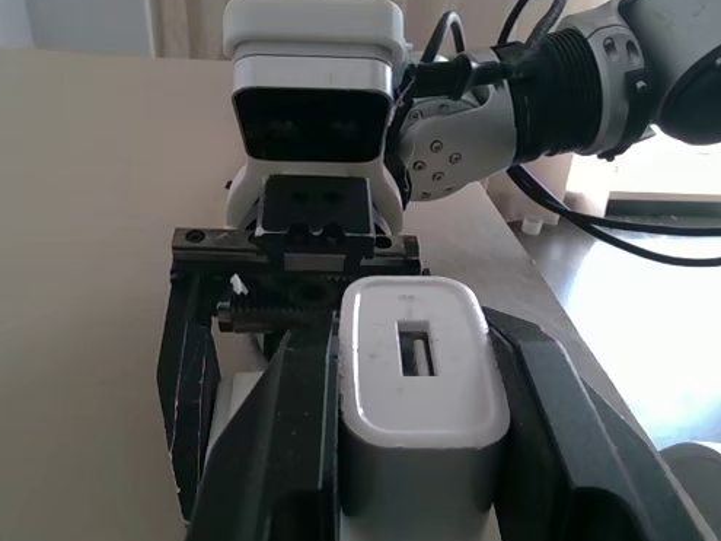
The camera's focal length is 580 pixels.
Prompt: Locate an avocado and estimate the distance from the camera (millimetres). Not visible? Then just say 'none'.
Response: none

Prompt: Looking at this photo, what's the depth of the small white rounded charger (millimetres)? Not visible? Then just say 'none'.
Response: 76 millimetres

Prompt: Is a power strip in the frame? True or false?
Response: False

